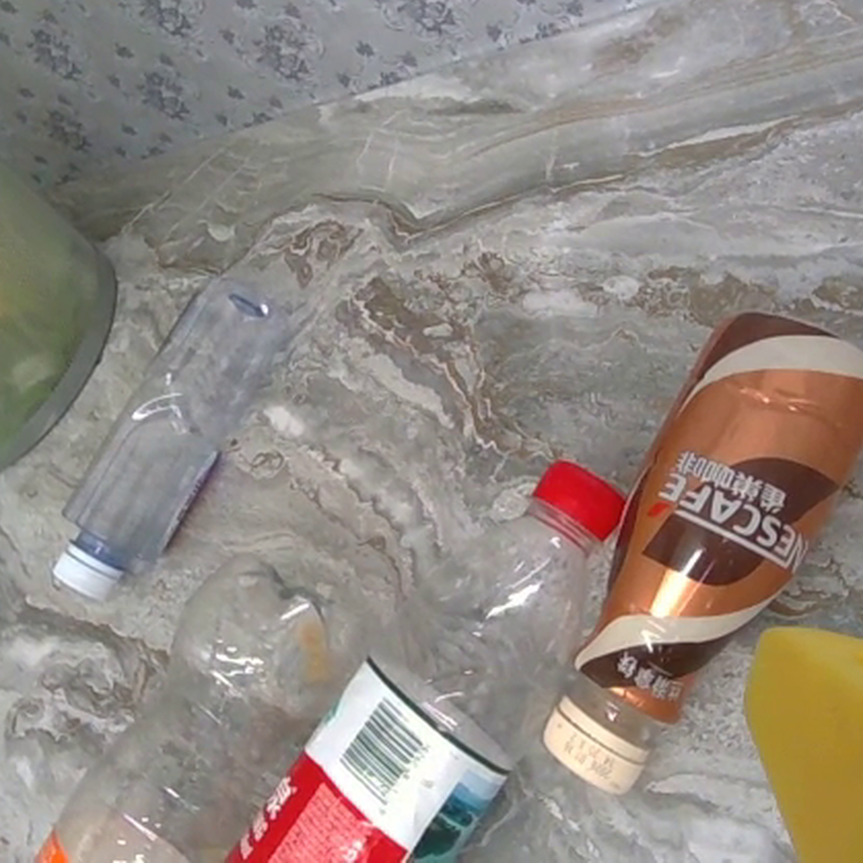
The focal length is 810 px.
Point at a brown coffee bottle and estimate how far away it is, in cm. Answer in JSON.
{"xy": [730, 513], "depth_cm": 24.9}
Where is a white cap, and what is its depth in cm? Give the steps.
Pixel: (89, 569)
Opposite edges: (59, 560), (112, 588)
Apparent size = √((112 - 59)² + (588 - 560)²) = 60 px
True size ≈ 3.0 cm
Depth = focal length · true size / apparent size = 810 · 3.0 / 60 = 40.5 cm
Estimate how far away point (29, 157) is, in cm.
73.6
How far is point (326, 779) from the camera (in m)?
0.267
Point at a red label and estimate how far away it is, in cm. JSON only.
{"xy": [377, 769], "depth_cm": 26.0}
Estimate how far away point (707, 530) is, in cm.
25.1
